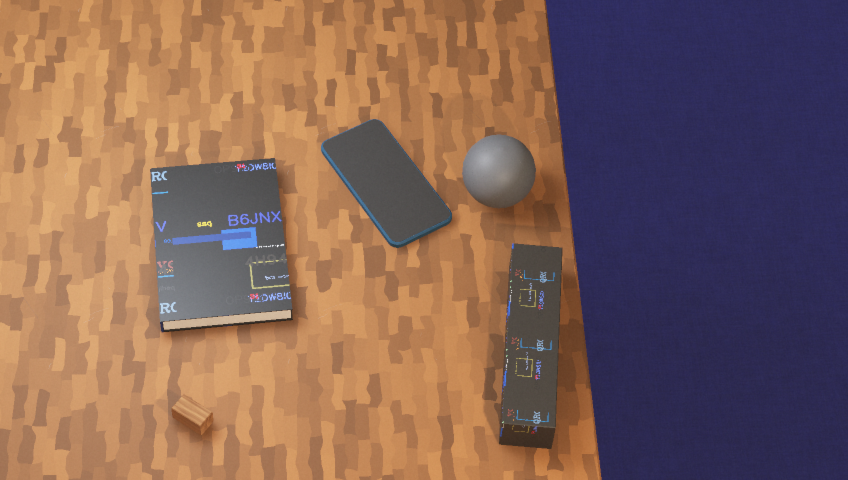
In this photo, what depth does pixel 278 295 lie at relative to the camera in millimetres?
1652

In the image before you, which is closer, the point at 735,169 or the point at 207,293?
the point at 207,293

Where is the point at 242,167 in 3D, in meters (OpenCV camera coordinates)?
(-0.174, -0.069, 1.735)

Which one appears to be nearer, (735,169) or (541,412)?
(541,412)

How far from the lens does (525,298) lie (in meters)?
1.64

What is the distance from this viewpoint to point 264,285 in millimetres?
1658

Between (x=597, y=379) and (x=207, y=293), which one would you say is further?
(x=597, y=379)

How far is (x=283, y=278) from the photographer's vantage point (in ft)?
5.46

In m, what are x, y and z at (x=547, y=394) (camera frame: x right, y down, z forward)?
(0.108, 0.135, 1.580)

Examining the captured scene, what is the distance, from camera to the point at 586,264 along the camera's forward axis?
8.497 feet

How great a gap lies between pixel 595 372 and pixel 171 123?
2.961ft

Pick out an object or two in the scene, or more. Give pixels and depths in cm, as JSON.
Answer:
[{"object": "book", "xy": [219, 245], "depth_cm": 168.1}, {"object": "box", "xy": [531, 347], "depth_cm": 160.7}]

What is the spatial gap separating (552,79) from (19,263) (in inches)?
22.09

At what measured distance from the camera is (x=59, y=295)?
1.66m

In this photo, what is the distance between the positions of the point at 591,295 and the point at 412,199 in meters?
0.87

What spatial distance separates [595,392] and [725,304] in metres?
0.24

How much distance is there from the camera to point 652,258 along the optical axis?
2.60m

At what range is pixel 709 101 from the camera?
9.102 feet
